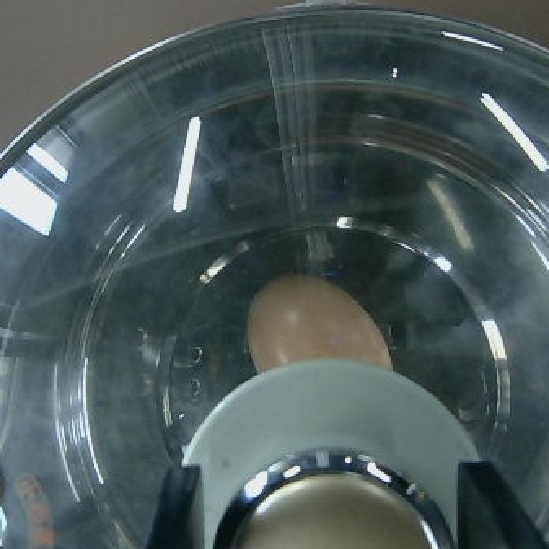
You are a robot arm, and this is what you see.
What's the left-right and up-down distance between where the gripper is pointing and the egg at x=305, y=320? I need it in centimeters. Use a full sentence. To face the egg at x=305, y=320 head-on, the hand should translate 0.1 cm to the left and 1.8 cm up.
Ignoring left-right and up-down, how far ahead of the fingers along the gripper's pointing direction is the egg at x=305, y=320? I need it in centimeters. Use a full sentence. Looking down the gripper's axis, the fingertips are behind the egg at x=305, y=320 by 9.6 cm.
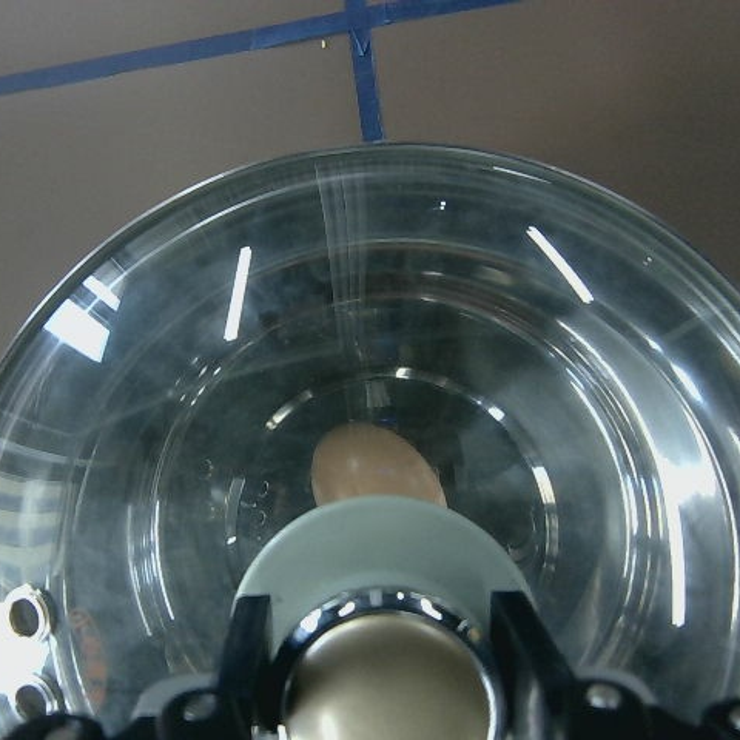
Ignoring left-right and up-down, how far ahead of the fingers along the gripper's pointing direction is the egg at x=361, y=458? I need it in centimeters. Use a full sentence. Looking down the gripper's axis, the fingertips are behind the egg at x=361, y=458 by 10.2 cm.
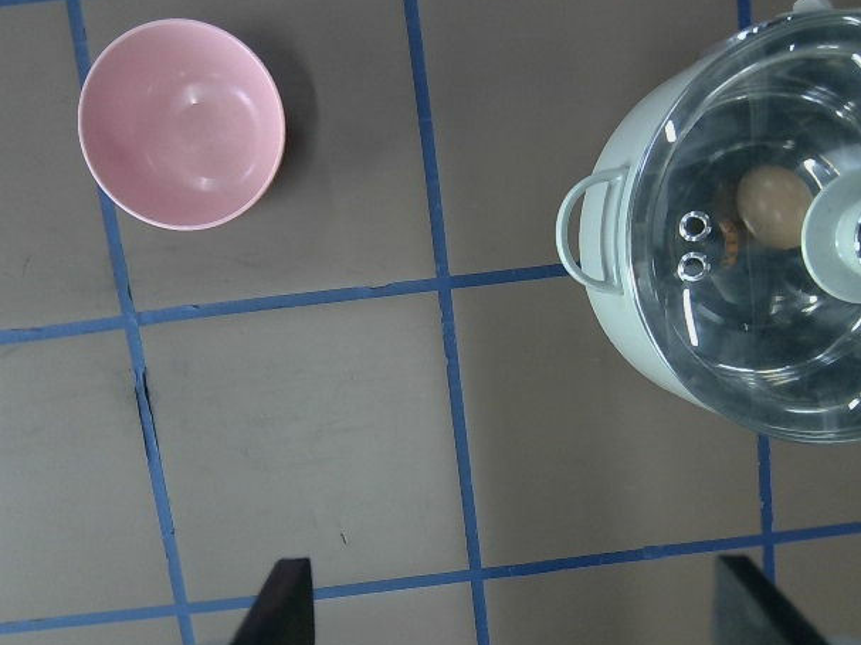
Ignoring left-right and up-down, how far ahead of the fingers along the gripper's pointing direction is the egg at x=773, y=196? I need it in centimeters. Use a full sentence. Looking down the gripper's axis, the fingertips are behind the egg at x=773, y=196 by 27.3 cm.
